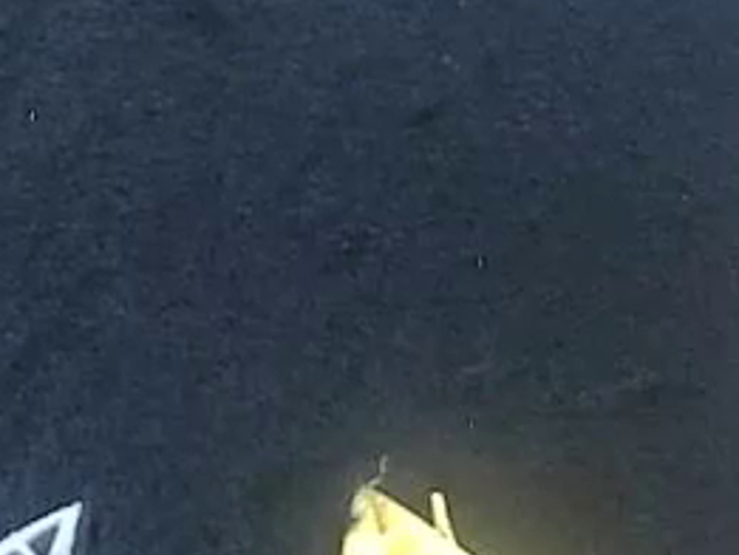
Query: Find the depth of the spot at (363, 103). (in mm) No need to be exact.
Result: Somewhere near 237 millimetres.
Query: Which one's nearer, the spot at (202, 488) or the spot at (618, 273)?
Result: Looks like the spot at (202, 488).
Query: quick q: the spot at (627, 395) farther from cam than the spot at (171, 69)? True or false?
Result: False.
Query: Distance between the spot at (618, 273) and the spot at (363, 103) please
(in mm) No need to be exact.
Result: I'd say 56 millimetres.
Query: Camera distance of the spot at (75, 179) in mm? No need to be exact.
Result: 216 millimetres, roughly.
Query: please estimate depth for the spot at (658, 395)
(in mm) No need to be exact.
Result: That's 202 millimetres.
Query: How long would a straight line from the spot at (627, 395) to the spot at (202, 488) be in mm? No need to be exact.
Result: Straight line: 68 millimetres.
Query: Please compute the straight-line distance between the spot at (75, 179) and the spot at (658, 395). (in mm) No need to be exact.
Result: I'd say 102 millimetres.
